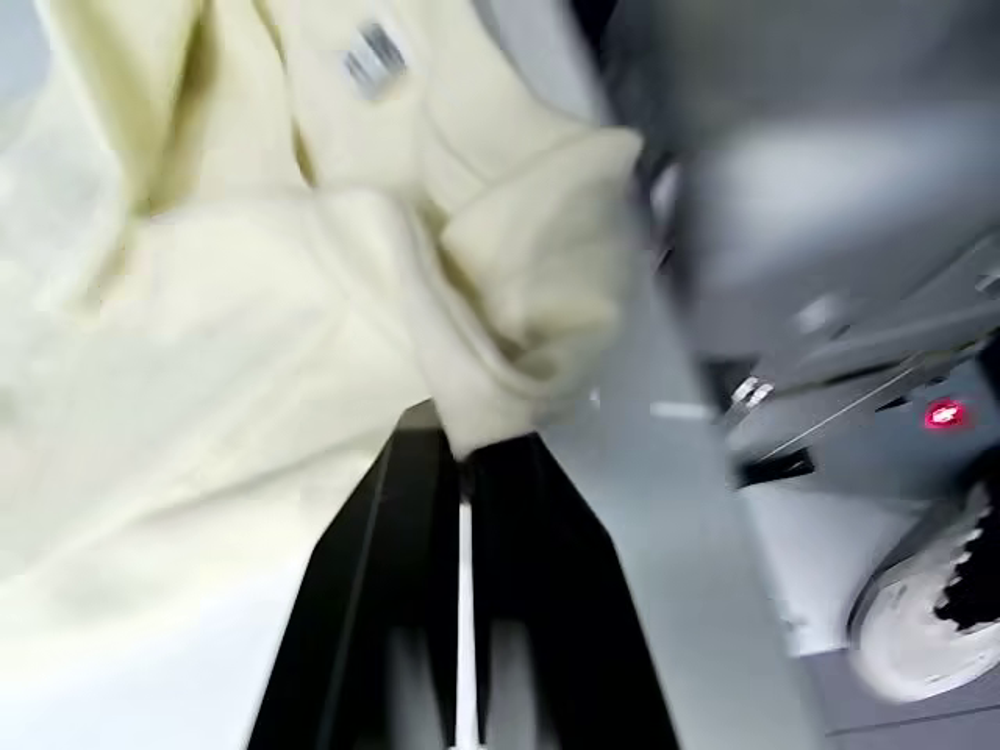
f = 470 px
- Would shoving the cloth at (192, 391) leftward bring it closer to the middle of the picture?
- no
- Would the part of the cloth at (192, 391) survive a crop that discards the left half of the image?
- no
